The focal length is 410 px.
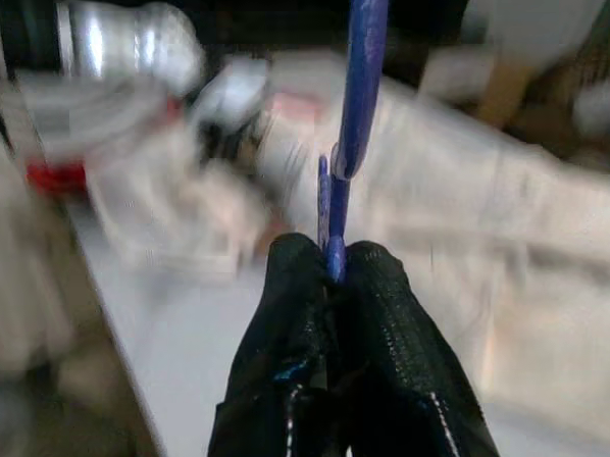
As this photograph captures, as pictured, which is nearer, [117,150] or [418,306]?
[418,306]

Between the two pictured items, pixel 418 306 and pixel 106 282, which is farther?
pixel 106 282

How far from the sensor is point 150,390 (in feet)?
0.985

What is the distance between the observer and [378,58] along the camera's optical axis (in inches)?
2.41

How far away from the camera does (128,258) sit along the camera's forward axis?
39.0cm

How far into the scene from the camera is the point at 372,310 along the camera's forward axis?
0.068 m

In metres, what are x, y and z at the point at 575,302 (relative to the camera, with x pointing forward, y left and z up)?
(0.406, -0.262, -0.072)

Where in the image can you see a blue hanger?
(352, 102)

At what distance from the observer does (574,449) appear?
0.977 ft

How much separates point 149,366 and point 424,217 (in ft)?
0.960

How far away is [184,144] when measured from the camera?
0.429 meters

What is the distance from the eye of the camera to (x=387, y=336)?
0.207ft

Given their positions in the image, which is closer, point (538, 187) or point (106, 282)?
point (106, 282)

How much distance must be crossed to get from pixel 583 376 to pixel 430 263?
14.7 centimetres

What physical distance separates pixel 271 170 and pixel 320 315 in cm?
39.8

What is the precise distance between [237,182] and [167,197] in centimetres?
7.1

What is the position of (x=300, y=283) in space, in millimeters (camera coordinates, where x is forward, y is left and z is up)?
(74, 1, -10)

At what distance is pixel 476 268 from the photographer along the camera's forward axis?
1.339 feet
